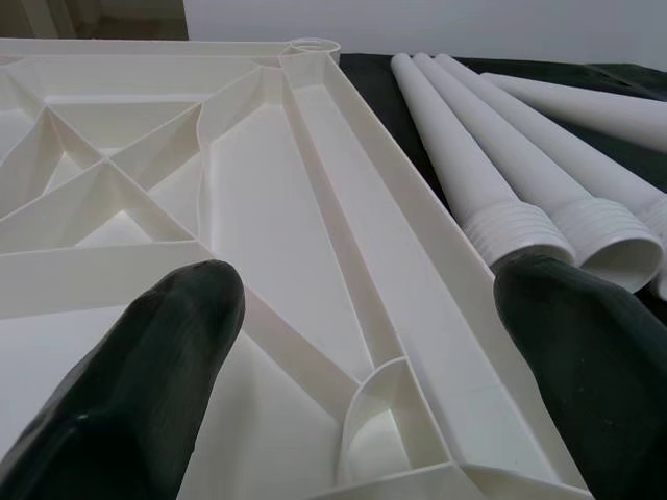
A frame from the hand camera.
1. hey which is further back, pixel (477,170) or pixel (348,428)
pixel (477,170)
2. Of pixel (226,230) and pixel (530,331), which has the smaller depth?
pixel (530,331)
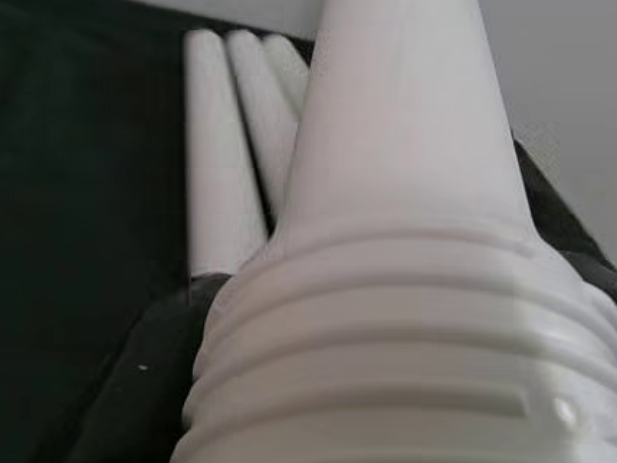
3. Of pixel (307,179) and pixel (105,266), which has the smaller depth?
pixel (307,179)
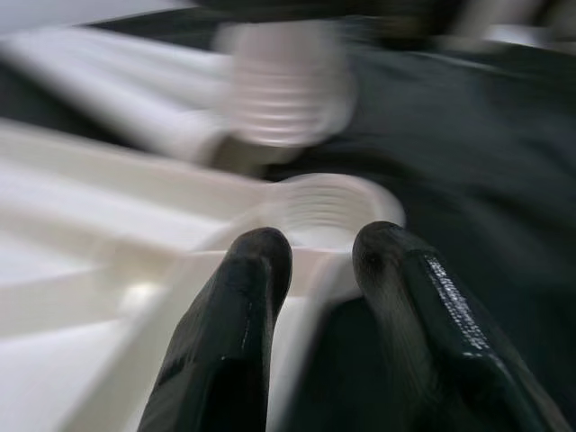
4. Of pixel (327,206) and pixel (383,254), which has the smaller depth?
pixel (383,254)
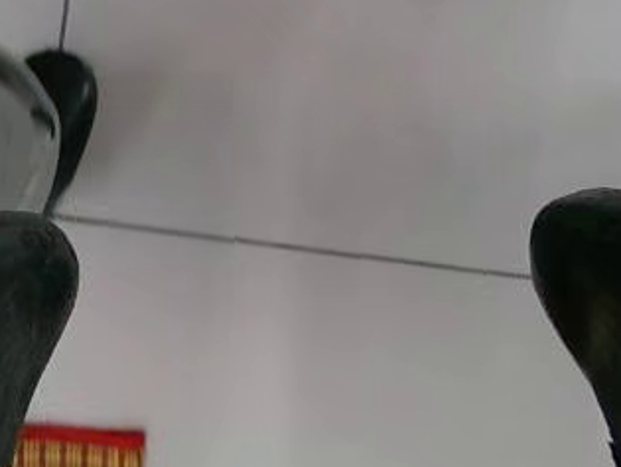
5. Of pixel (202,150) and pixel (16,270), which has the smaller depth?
pixel (16,270)
